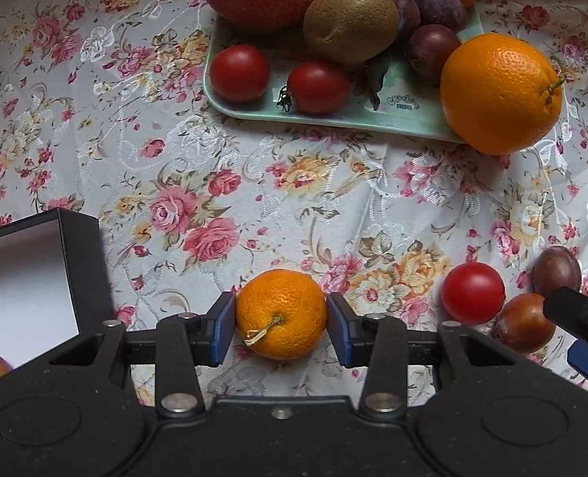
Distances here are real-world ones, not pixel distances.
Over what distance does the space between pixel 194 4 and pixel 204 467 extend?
25.9 centimetres

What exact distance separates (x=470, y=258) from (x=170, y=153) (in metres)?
0.18

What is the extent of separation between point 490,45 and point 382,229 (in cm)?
11.2

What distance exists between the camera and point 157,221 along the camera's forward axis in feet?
0.59

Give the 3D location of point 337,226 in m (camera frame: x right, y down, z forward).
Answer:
(0.023, -0.006, 0.182)

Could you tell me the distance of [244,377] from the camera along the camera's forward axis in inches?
6.78

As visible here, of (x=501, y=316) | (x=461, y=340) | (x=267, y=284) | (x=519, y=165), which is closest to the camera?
(x=461, y=340)

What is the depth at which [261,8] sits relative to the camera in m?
0.15

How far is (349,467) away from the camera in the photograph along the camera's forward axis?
1.83 inches

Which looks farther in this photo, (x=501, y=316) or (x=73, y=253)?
(x=501, y=316)

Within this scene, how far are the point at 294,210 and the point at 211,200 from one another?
4.5 centimetres

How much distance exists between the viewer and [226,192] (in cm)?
18.3

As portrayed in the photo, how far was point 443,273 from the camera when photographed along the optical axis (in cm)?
17.9

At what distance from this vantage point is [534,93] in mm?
117

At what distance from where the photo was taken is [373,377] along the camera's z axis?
7.1 cm

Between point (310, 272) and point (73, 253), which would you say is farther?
point (310, 272)

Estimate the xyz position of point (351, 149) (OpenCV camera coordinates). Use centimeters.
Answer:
(3.2, -4.9, 18.7)

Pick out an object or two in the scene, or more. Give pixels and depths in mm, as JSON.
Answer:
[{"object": "mandarin", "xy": [281, 314], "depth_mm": 134}]
